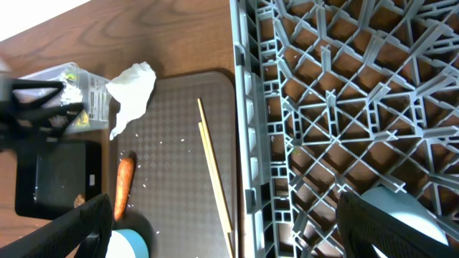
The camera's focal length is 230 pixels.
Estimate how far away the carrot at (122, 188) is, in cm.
49.6
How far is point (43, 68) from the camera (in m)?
0.665
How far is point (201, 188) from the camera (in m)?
0.423
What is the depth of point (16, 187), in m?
0.601
